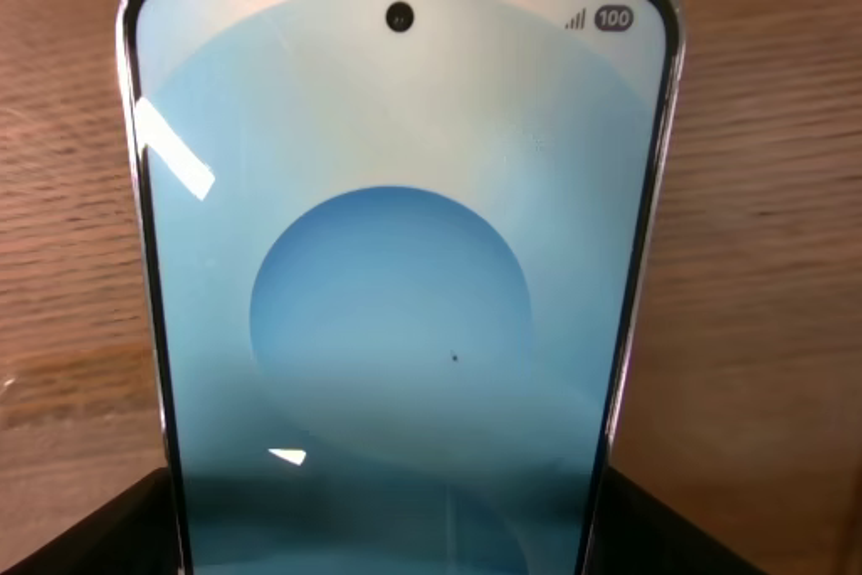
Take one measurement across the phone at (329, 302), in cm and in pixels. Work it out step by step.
True span ≈ 7.3 cm
Edge pixels: (150, 302), (634, 302)
Span in the image = 634 - 150 = 484 px
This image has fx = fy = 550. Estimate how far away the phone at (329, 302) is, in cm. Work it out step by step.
Depth = focal length * true span / span in the image = 550 * 7.3 / 484 = 8.3 cm
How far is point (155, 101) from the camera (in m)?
0.074
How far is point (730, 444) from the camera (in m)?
0.146
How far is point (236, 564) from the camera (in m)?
0.095
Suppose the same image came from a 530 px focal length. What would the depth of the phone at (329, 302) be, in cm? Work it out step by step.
Depth = focal length * true span / span in the image = 530 * 7.3 / 484 = 8.0 cm
